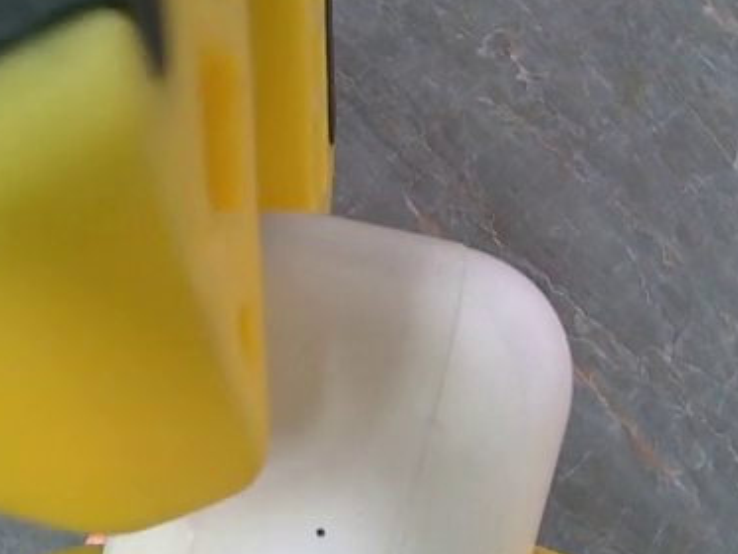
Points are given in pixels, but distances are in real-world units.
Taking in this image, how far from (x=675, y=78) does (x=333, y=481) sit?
46.5 centimetres

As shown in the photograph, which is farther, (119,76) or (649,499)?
(649,499)

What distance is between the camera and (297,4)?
89 mm

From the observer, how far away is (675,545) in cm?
34.4

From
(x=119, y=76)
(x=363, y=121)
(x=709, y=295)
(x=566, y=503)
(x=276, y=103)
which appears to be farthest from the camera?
(x=709, y=295)

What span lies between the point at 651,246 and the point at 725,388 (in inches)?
3.13

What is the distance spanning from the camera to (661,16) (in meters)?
0.496

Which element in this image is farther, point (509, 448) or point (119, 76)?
point (509, 448)

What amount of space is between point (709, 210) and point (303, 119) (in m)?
0.396

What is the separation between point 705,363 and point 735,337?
0.027m

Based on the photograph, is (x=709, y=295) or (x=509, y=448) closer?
(x=509, y=448)

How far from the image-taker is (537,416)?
0.074m

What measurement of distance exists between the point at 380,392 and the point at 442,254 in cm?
1.5

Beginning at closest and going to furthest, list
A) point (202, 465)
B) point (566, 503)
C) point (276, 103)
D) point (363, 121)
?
point (202, 465) < point (276, 103) < point (566, 503) < point (363, 121)

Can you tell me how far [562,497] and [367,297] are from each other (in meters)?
0.290

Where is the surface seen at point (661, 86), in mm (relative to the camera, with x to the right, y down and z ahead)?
(171, -112, 469)

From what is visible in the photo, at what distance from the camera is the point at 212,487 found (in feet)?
0.193

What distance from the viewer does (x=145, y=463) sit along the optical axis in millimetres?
54

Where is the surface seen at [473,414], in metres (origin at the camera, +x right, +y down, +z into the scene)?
(0.010, 0.013, 0.072)

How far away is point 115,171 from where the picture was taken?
0.037m

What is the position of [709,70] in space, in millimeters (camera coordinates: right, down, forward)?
(207, -126, 489)

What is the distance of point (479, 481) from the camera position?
7.3 cm

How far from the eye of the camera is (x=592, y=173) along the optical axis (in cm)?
42.1
